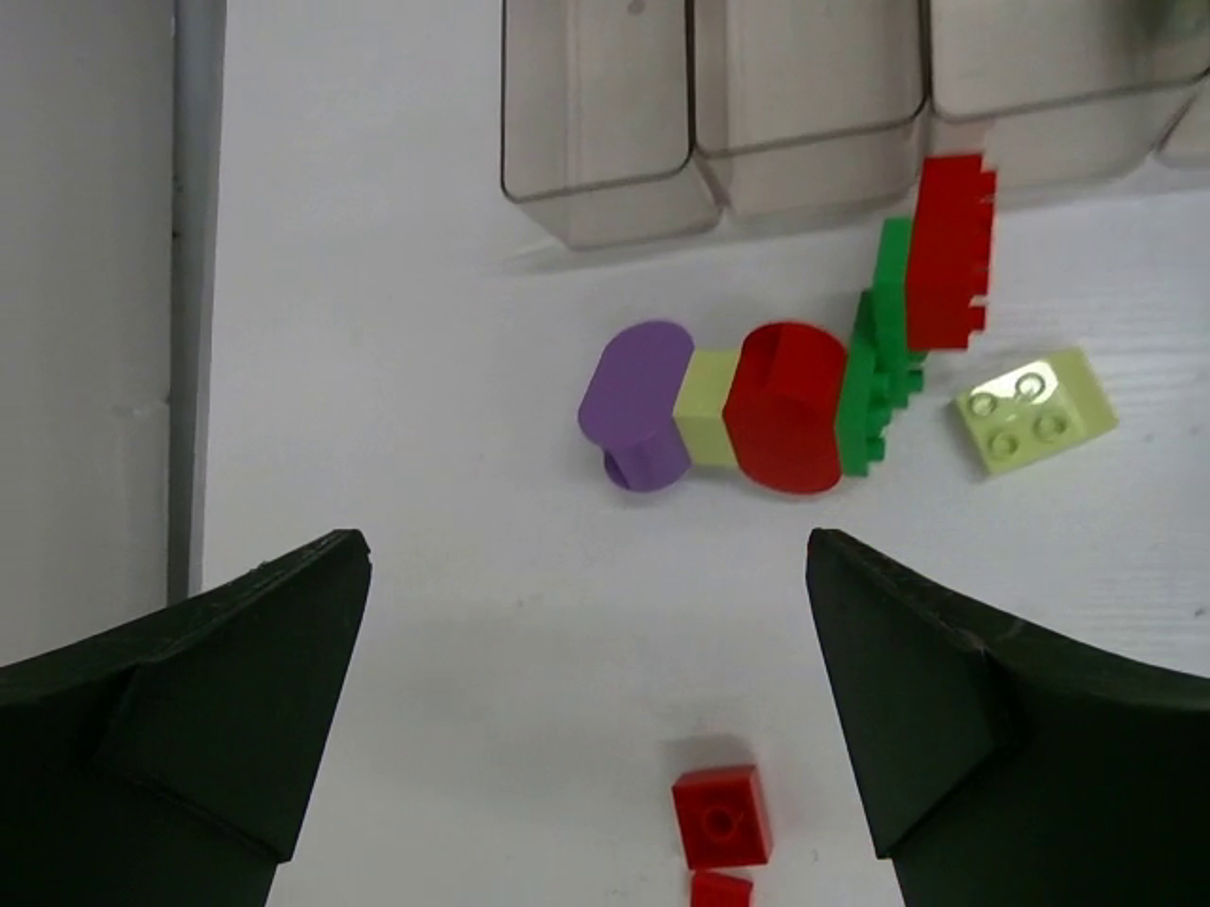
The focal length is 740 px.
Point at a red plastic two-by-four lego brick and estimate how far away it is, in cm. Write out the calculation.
Location: (721, 802)
Edge pixels: (712, 770), (732, 866)
Apparent size = sqrt((732 - 712)^2 + (866 - 770)^2) = 98 px
Real size: about 3.6 cm
Depth = focal length * real size / apparent size = 740 * 3.6 / 98 = 27.2 cm
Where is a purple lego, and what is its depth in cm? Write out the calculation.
Location: (632, 392)
Edge pixels: (634, 490), (637, 325)
Apparent size = sqrt((637 - 634)^2 + (490 - 325)^2) = 165 px
Real size: about 6.7 cm
Depth = focal length * real size / apparent size = 740 * 6.7 / 165 = 30.0 cm
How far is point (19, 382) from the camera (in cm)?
41.3
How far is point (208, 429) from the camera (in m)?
0.42
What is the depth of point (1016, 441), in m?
0.26
